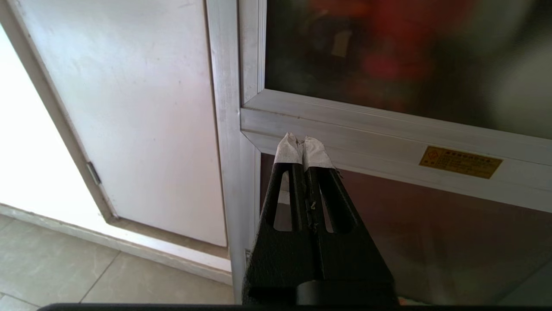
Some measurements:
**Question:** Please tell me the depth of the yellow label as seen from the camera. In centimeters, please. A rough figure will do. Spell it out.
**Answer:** Thirty-six centimetres.

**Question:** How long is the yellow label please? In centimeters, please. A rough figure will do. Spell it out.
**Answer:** Nine centimetres.

